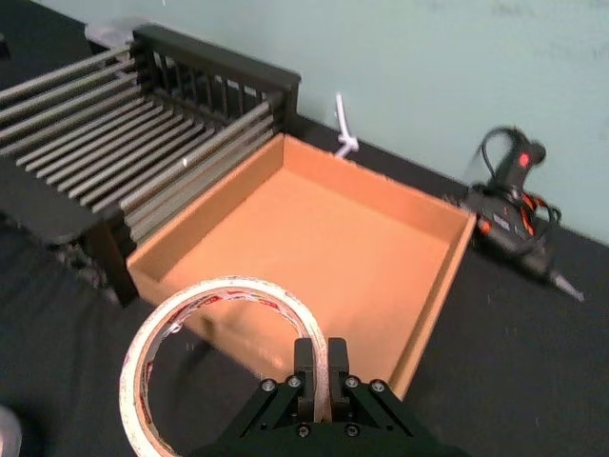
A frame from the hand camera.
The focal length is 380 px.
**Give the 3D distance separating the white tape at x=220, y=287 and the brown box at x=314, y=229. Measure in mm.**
approx. 164 mm

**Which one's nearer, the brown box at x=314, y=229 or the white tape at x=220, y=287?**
the white tape

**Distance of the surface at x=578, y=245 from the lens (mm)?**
approx. 354 mm

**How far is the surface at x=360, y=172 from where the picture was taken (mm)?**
approx. 349 mm

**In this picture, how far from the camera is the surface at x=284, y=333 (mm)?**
approx. 271 mm

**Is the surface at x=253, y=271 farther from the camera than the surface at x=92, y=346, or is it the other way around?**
the surface at x=253, y=271

